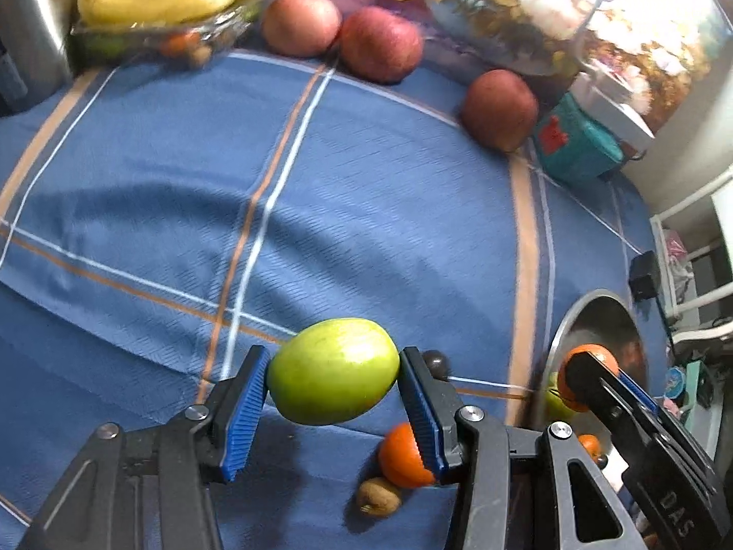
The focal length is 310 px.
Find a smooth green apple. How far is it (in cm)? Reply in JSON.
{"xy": [337, 368], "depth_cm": 10.1}
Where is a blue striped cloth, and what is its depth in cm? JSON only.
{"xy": [110, 240], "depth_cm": 16.5}
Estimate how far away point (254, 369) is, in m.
0.101
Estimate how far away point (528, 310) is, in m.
0.212
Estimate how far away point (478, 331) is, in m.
0.198
